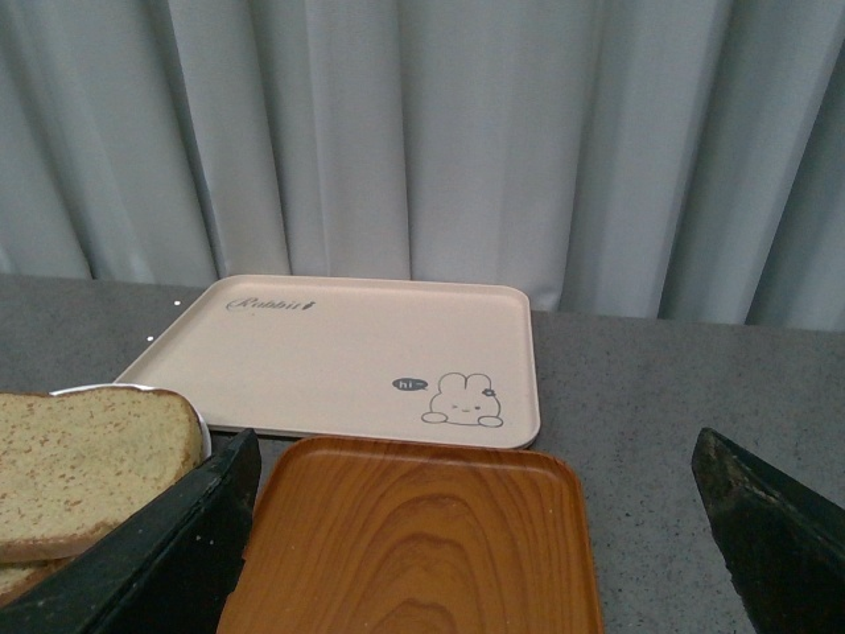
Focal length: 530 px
(1) Which direction, left or right, aligns the end effector with the orange wood-grain tray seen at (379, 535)?
Solution: Left.
(2) How far ahead of the fingertips, in the direction they point, is the orange wood-grain tray (centimetres)?
Solution: 15.6 cm.
(3) Do the fingers need to come up or go down in the wrist cam's view to aim at the orange wood-grain tray?
Solution: Down.
